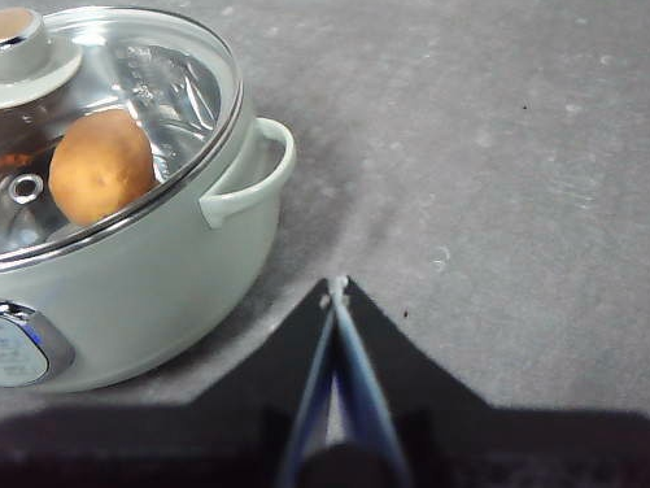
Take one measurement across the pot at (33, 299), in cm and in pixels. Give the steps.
Physical size ~ 26.2 cm
Edges: (103, 8), (103, 384)
Size in pixels = 384 - 8 = 376 px
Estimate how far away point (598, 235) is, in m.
0.412
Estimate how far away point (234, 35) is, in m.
0.663
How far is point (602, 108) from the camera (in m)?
0.507
